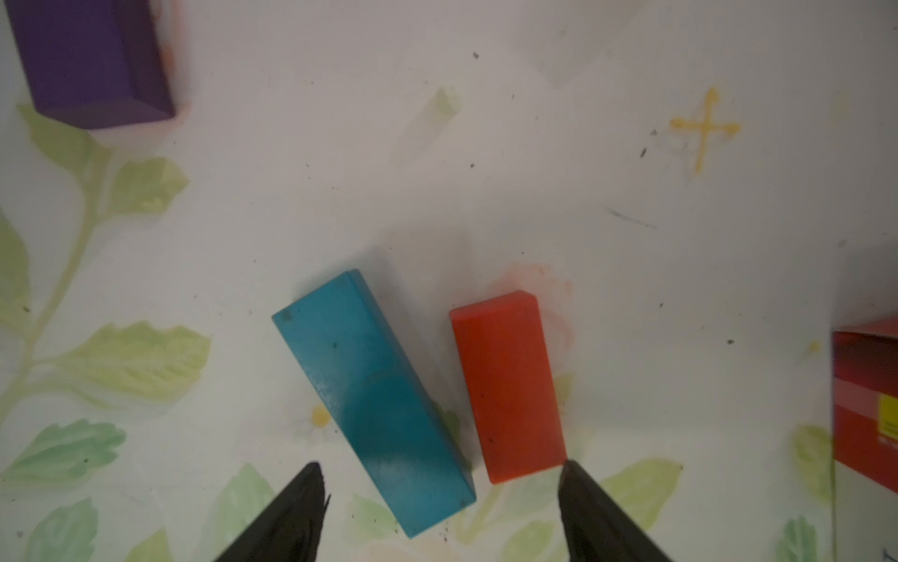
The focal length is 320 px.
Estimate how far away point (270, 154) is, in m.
0.106
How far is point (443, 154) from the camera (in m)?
0.109
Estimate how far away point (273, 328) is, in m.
0.116
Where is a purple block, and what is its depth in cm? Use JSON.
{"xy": [89, 49], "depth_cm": 8.7}
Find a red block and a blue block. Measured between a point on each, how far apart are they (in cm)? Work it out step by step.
Red block: pixel (497, 326), depth ~ 10.6 cm
Blue block: pixel (335, 330), depth ~ 10.3 cm
Gap in the image plane ~ 5.3 cm
Depth gap = 10.6 - 10.3 = 0.3 cm
Straight-line distance = sqrt(gap in the image plane**2 + depth gap**2) = sqrt(5.3**2 + 0.3**2) = 5.3 cm
